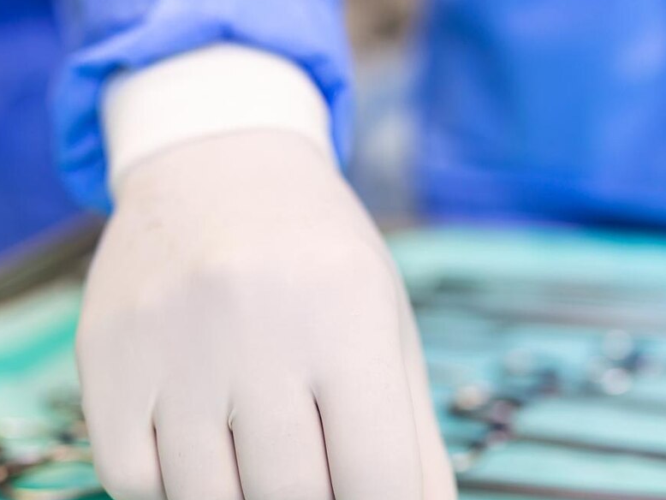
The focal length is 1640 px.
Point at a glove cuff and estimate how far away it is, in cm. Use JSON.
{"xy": [207, 102], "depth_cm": 49.6}
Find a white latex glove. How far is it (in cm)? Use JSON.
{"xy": [271, 383], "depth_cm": 41.7}
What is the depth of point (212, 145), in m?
0.481
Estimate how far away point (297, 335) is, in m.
0.420
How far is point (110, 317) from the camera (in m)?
0.438
